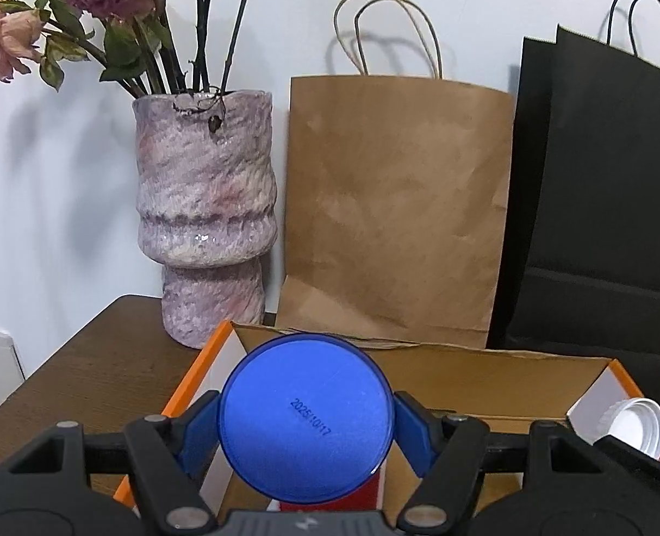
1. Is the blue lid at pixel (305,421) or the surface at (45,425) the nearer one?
the blue lid at pixel (305,421)
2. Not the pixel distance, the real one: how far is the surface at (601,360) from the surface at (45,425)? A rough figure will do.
47 centimetres
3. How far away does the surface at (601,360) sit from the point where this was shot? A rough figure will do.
28 centimetres
